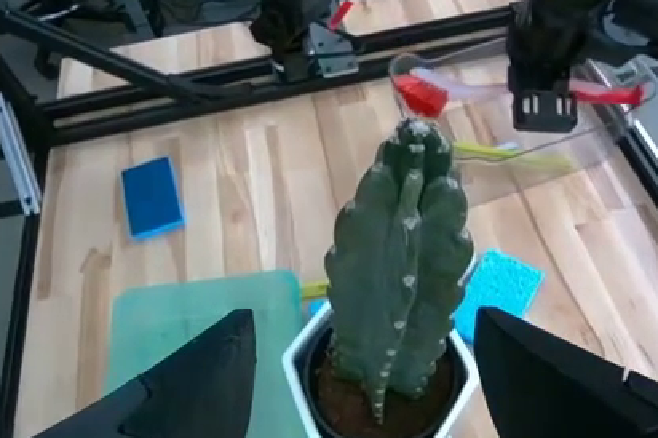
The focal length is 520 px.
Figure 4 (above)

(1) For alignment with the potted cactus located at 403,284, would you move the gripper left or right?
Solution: right
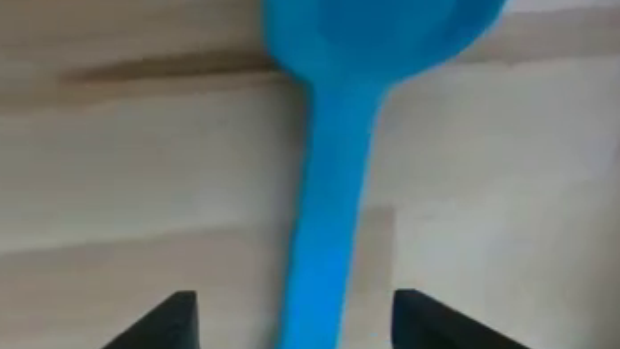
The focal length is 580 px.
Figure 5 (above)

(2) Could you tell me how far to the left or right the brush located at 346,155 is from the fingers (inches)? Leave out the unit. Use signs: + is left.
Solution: -0.4
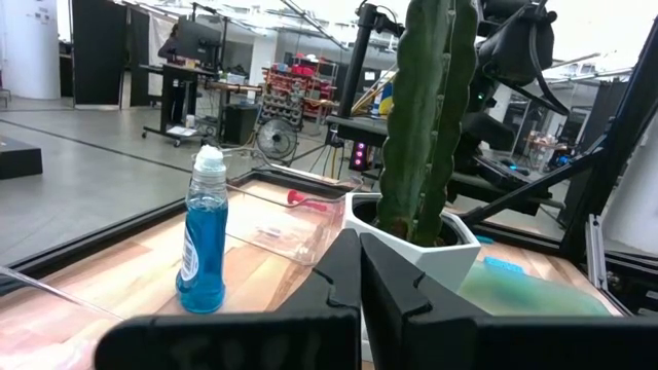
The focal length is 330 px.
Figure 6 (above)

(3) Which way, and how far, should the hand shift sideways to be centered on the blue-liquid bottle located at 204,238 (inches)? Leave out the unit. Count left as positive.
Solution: 5.1
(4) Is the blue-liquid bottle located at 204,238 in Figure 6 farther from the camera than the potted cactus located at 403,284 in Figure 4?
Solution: yes
